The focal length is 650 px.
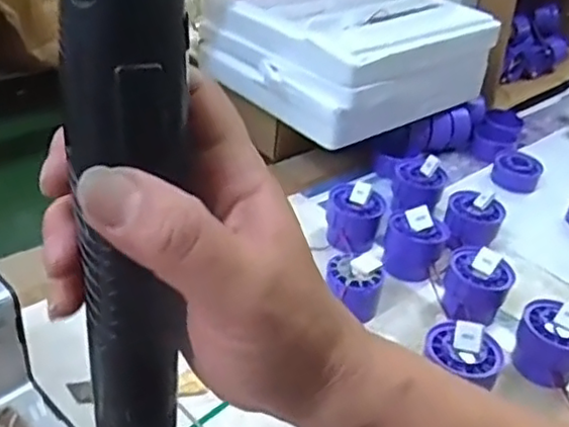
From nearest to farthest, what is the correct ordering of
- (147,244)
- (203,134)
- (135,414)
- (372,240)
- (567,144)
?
1. (147,244)
2. (203,134)
3. (135,414)
4. (372,240)
5. (567,144)

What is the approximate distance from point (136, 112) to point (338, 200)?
458 millimetres

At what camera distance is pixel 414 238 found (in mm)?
595

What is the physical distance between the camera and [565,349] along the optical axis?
1.624 feet

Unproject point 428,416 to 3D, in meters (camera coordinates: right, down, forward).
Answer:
(0.053, 0.075, 0.242)

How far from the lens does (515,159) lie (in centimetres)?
78.4

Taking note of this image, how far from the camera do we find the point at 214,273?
0.626 ft

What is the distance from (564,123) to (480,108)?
17.7 cm

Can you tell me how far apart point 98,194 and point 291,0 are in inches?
25.55

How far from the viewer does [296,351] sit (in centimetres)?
21.0

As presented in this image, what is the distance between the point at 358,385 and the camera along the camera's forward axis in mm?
236

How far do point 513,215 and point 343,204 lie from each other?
0.785 feet

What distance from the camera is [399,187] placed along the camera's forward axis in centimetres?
69.0

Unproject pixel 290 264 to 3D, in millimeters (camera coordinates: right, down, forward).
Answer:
(2, 17, 214)

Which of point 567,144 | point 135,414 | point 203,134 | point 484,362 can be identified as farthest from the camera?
point 567,144

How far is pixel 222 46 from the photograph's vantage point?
786mm

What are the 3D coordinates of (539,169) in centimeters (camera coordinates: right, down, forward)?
(30.5, -5.3, 78.0)

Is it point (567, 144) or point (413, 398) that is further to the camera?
point (567, 144)

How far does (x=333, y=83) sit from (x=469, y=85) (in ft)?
0.817

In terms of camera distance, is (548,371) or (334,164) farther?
(334,164)

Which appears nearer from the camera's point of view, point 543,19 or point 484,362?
point 484,362

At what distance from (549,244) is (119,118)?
644 mm

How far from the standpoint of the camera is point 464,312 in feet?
1.848
